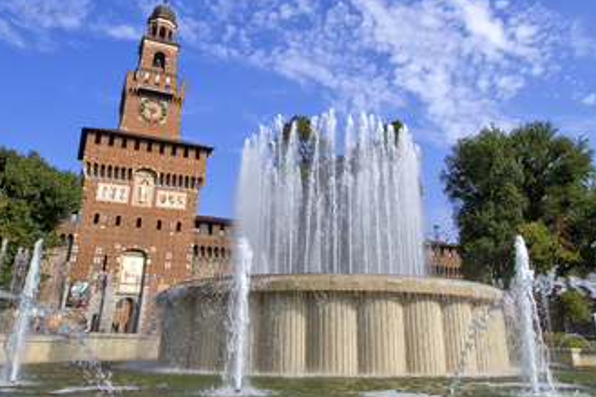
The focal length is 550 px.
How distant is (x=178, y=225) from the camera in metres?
40.7

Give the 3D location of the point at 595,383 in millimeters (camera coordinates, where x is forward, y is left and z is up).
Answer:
(10249, -5434, -3350)

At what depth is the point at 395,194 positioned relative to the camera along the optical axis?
21.3 meters

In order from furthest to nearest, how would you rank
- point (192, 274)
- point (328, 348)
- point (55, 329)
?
point (192, 274) > point (55, 329) > point (328, 348)

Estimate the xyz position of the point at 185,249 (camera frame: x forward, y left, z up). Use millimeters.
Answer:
(40398, 7939, -3516)

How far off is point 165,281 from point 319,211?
18.8 meters

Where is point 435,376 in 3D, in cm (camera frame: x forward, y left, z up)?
(986, -241, -305)

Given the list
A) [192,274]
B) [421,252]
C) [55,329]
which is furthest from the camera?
[192,274]

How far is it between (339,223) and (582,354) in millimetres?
9925

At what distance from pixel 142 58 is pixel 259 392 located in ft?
138

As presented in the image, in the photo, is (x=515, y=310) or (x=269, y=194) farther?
(x=269, y=194)

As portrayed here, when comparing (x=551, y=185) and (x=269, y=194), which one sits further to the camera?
(x=551, y=185)

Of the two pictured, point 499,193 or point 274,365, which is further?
point 499,193

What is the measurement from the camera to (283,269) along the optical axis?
23.2m

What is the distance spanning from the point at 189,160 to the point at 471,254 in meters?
23.3

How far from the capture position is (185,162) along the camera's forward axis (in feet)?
138

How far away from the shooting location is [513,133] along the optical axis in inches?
1218

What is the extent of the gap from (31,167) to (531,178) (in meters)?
28.4

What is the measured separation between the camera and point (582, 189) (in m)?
28.4

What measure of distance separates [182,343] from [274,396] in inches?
201

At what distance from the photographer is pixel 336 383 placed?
8.58 m

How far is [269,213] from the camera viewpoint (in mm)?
23631
